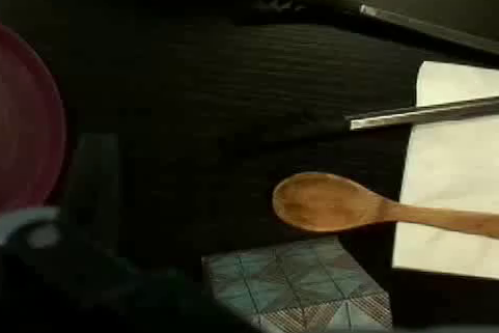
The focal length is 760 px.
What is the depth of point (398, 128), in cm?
60.2
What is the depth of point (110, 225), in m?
0.138
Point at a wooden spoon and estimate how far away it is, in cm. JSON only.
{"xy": [335, 201], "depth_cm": 59.3}
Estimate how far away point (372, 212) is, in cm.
59.4
